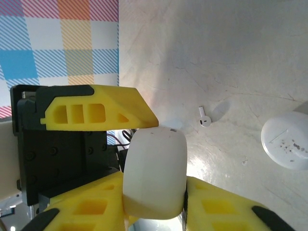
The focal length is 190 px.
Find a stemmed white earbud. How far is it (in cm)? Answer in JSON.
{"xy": [205, 119], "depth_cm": 26.6}
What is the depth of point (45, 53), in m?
0.578
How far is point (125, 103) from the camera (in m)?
0.102
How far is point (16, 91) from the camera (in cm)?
12.7
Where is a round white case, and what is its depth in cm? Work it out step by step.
Pixel: (288, 139)
Endpoints: (284, 113), (284, 167)
Size in the image = 167 - 113 = 54 px
True size: about 4.7 cm
Distance = focal length * true size / size in the image = 190 * 4.7 / 54 = 16.5 cm
